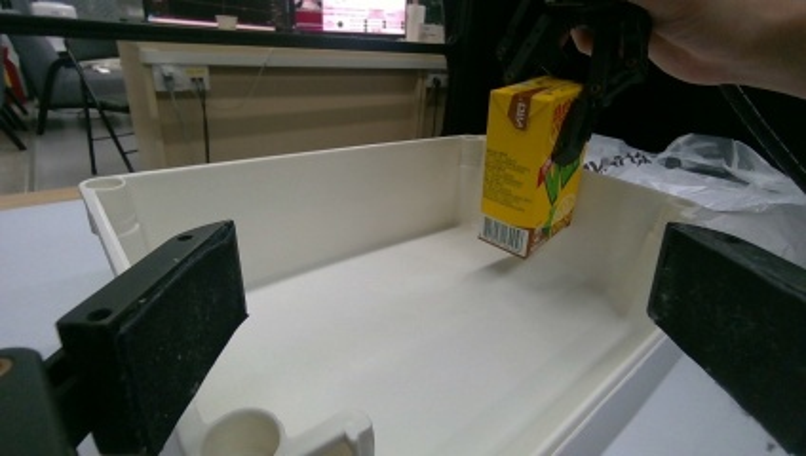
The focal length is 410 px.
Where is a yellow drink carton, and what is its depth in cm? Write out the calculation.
Location: (529, 185)
Opposite edges: (526, 257), (539, 79)
Size in pixels = sqrt((539 - 526)^2 + (257 - 79)^2) = 178 px
True size ≈ 11.4 cm
Distance from the camera = focal length * true size / size in pixels = 410 * 11.4 / 178 = 26.3 cm
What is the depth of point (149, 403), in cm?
6.2
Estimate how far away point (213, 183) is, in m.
0.238
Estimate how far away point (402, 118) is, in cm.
185.5
